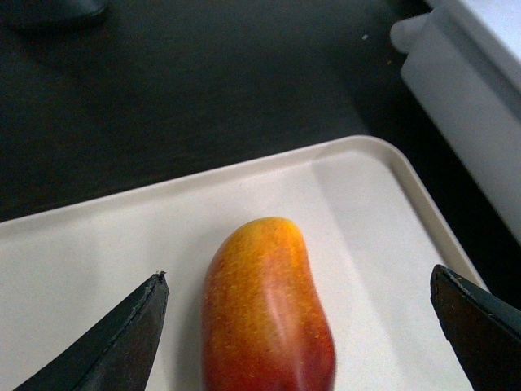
**Question:** To point the jaws dead-on at the mango, how much should they move horizontally and vertically in the end effector's frame?
A: left 0.9 cm; up 4.7 cm
B: left 0.9 cm; down 4.7 cm
**Answer:** B

**Question:** How far away along the pointing direction is the mango from the gripper fingertips?
A: 2.8 cm
B: 1.6 cm
**Answer:** B

